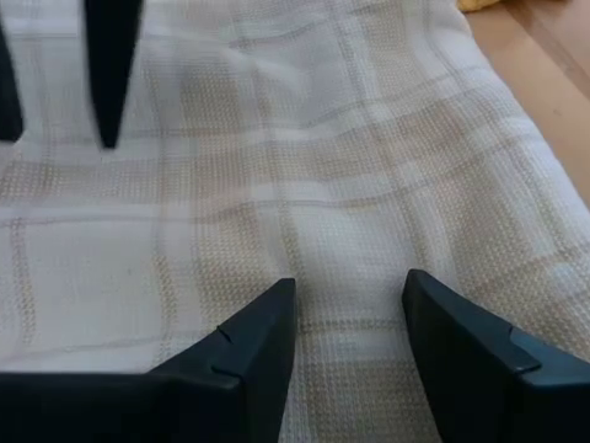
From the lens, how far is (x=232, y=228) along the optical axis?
12.6 cm

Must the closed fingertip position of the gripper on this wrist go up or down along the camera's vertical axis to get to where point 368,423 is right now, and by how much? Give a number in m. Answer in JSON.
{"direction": "down", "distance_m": 0.030}

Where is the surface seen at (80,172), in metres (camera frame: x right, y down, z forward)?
(-0.073, -0.017, 0.141)

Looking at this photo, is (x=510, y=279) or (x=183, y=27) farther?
(x=183, y=27)

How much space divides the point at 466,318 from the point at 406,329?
3.2cm

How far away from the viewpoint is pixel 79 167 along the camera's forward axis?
14.2cm

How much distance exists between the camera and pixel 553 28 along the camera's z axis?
167mm

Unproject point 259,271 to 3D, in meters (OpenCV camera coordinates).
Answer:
(-0.010, 0.015, 0.118)

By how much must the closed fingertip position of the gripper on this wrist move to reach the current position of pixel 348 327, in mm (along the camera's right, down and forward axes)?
(-3, 9, -1)

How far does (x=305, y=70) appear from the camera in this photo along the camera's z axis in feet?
0.54

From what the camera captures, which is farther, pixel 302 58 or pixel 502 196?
pixel 302 58

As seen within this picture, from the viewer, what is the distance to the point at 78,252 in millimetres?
124

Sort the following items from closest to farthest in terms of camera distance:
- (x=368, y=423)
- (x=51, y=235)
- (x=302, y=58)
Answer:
(x=368, y=423), (x=51, y=235), (x=302, y=58)

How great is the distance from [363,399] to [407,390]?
1.2 cm

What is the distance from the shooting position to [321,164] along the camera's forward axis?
140 mm

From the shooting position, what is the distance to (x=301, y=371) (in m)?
0.10

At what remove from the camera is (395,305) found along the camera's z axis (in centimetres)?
10.9

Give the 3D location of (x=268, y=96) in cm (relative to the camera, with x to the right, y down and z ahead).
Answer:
(-1.0, -4.9, 15.6)

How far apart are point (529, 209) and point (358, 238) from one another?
0.163ft

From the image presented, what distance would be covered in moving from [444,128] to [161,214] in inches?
3.97

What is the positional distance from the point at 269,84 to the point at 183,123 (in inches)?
1.45

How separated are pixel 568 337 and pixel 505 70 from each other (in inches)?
4.45

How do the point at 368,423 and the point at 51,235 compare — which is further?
the point at 51,235

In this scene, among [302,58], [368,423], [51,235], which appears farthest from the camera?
[302,58]

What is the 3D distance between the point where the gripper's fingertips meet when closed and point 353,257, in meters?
0.01

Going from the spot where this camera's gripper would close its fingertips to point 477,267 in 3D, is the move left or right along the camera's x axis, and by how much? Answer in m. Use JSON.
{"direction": "right", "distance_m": 0.034}

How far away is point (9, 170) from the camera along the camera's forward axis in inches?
5.38
